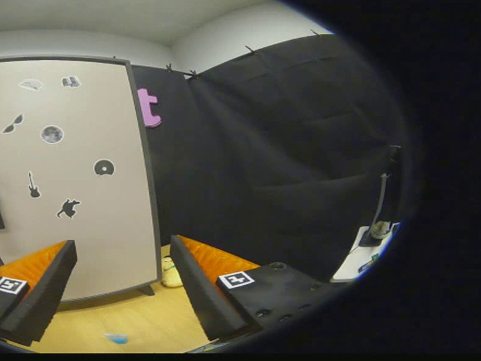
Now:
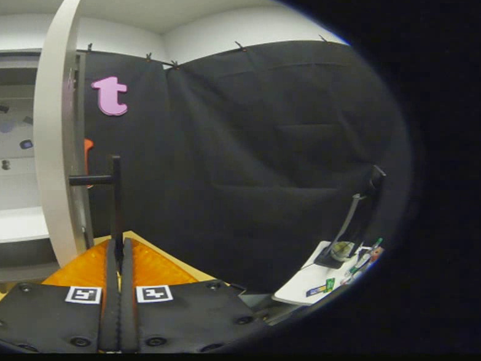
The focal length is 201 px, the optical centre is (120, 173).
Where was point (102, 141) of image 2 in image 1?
hidden
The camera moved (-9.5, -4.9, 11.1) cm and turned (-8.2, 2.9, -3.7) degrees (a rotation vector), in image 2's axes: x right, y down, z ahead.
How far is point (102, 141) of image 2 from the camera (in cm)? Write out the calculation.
Same point in image 1: hidden, so can't triangulate
Depth by eye ~ 110.9 cm
